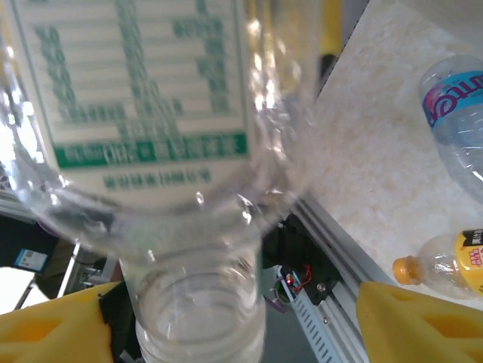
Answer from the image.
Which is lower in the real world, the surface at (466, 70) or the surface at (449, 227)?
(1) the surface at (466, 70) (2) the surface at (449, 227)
(2) the surface at (449, 227)
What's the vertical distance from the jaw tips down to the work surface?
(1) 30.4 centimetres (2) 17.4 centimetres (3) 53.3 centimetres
(1) 30.4 centimetres
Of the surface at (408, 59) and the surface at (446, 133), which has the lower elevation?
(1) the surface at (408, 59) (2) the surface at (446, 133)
(1) the surface at (408, 59)
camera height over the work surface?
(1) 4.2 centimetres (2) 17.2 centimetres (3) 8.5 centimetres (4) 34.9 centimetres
(4) 34.9 centimetres
